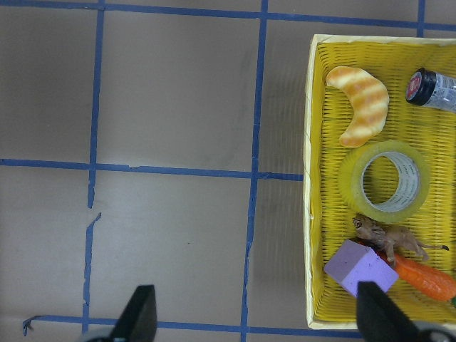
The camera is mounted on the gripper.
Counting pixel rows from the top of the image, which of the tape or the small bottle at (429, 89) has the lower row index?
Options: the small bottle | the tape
the small bottle
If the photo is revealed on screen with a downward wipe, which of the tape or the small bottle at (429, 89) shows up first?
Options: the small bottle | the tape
the small bottle
